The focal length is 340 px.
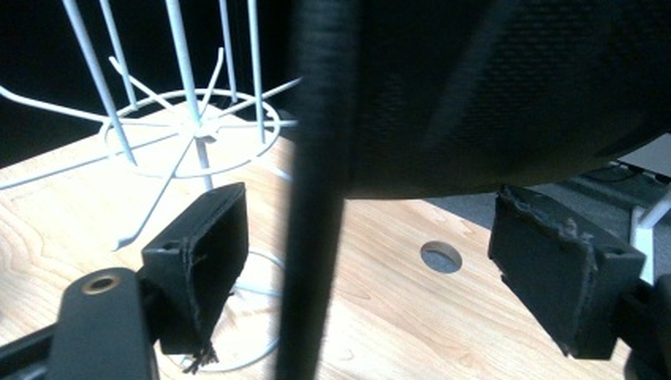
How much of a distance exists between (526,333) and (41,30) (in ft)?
2.859

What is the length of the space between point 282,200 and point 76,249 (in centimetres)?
24.1

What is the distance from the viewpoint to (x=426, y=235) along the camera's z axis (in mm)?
445

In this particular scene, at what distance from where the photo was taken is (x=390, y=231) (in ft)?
1.452

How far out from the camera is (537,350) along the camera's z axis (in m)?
0.333

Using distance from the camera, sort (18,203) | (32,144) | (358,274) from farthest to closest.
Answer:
(32,144), (18,203), (358,274)

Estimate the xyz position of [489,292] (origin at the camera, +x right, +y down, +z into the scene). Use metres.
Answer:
(0.175, 0.113, 0.383)

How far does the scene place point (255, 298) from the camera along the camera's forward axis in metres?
0.349

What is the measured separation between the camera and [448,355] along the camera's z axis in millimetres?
322

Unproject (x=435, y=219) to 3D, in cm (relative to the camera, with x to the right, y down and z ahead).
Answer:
(13.9, 3.9, 46.9)

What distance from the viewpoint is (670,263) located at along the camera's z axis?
1.336m

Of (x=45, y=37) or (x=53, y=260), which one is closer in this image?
(x=53, y=260)

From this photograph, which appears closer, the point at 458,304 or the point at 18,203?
the point at 458,304

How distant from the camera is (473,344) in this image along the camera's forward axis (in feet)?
1.093

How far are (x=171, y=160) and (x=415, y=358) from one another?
0.432 m

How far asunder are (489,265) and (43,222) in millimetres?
535

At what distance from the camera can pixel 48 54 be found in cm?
62.9
